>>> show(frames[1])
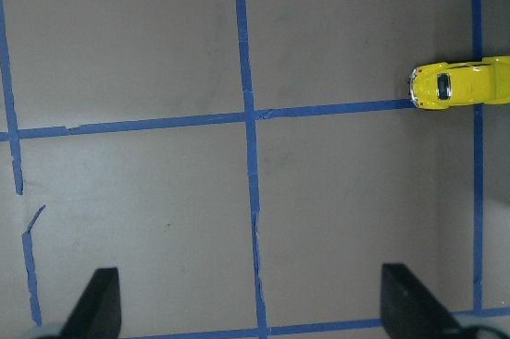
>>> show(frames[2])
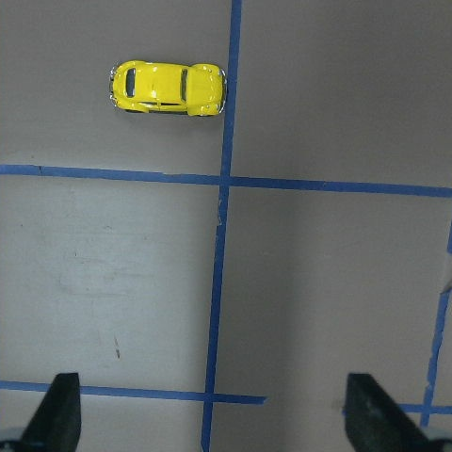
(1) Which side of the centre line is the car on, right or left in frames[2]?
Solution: left
